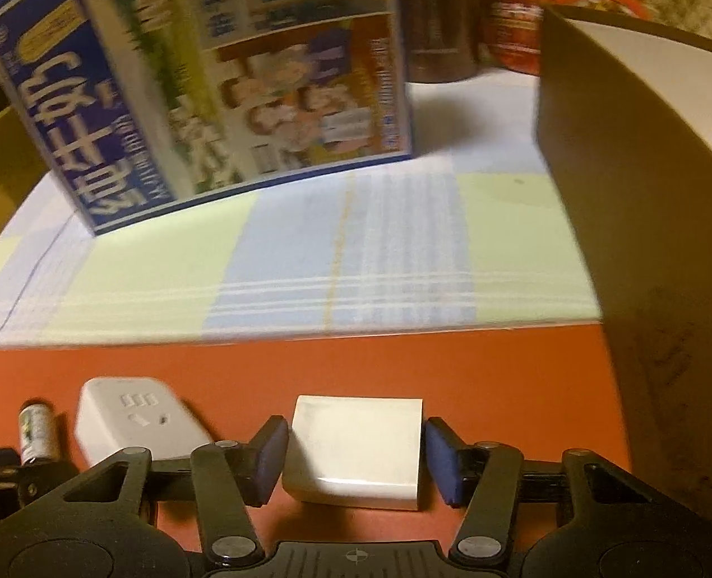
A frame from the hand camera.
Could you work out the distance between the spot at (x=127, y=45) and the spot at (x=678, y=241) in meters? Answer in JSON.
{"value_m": 0.30}

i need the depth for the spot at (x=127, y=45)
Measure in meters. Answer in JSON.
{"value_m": 0.21}

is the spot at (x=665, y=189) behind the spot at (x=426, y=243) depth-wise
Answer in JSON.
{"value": false}

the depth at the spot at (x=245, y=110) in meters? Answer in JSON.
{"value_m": 0.26}

